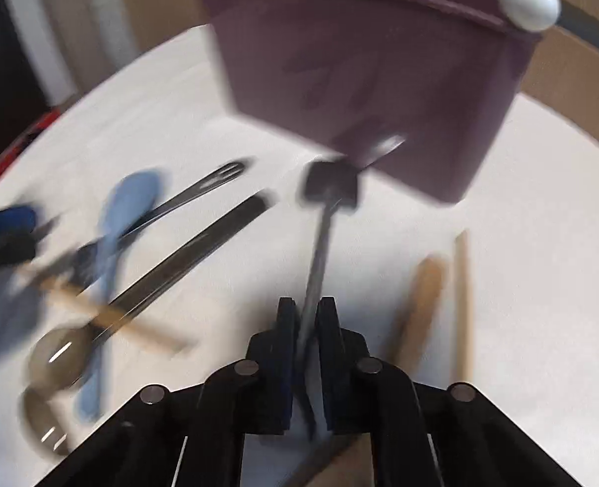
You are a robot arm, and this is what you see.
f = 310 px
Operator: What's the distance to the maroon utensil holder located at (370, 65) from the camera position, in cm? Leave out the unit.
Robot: 10.3
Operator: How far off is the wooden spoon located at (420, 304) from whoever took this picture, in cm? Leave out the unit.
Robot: 12.3
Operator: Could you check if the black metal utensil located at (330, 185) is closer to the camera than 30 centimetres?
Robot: yes
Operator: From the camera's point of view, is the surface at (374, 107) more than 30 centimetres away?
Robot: no
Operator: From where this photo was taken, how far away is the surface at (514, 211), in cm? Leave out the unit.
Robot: 14.7
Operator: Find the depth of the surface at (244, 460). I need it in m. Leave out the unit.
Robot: 0.096
